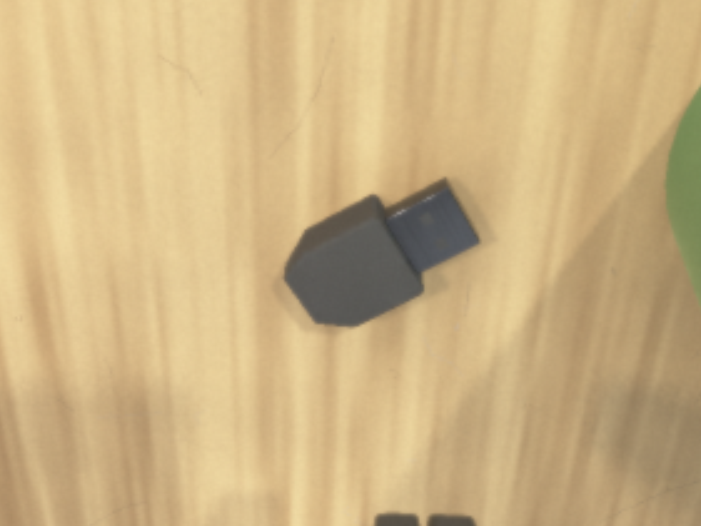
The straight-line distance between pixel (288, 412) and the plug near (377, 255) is 0.045 metres.
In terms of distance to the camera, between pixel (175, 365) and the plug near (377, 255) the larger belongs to pixel (175, 365).
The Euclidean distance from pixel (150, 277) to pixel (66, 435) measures 0.042 metres.
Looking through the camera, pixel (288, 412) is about 0.177 metres away.
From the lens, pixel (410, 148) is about 0.150 metres away.
